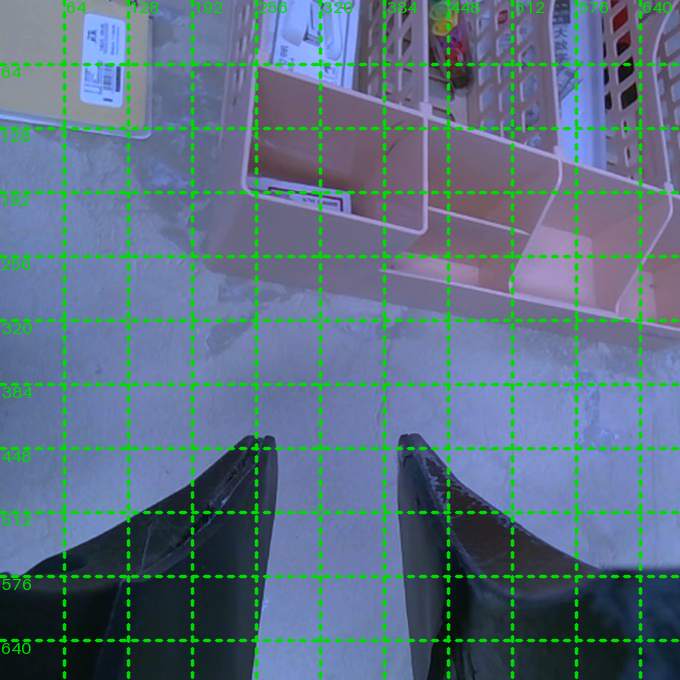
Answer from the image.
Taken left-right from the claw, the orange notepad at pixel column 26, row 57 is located 16 centimetres left.
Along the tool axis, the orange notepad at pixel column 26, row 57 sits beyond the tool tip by 22 centimetres.
